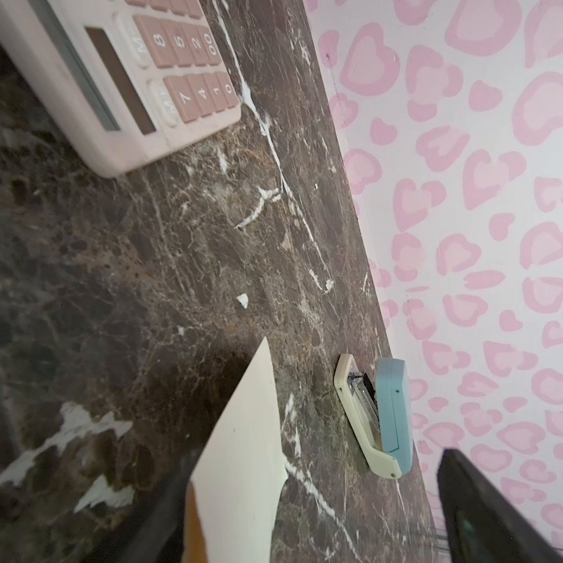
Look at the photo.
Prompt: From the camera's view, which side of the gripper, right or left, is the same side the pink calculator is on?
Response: left

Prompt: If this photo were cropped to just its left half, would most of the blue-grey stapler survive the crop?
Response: no

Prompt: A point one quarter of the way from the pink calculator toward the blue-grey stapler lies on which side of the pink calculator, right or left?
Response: right

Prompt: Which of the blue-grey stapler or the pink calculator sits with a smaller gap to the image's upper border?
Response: the pink calculator

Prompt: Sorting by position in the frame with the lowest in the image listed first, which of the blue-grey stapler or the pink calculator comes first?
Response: the blue-grey stapler

